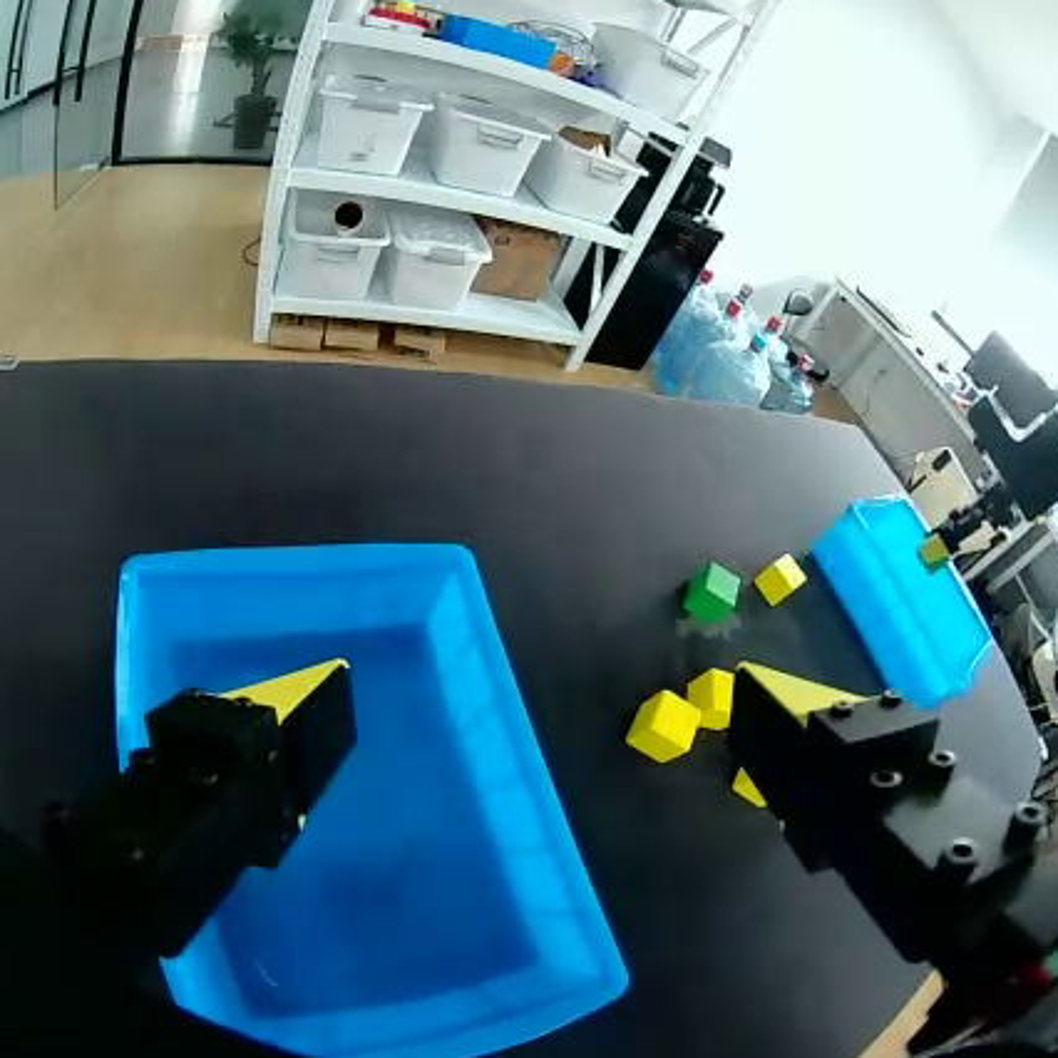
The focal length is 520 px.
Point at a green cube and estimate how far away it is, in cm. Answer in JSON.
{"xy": [711, 592], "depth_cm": 36.3}
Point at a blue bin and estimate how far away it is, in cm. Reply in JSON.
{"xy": [890, 532], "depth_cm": 54.1}
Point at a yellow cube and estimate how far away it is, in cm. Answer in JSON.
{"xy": [661, 731], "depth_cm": 27.0}
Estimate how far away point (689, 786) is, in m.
0.28
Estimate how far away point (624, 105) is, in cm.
117.1
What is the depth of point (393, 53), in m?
1.20
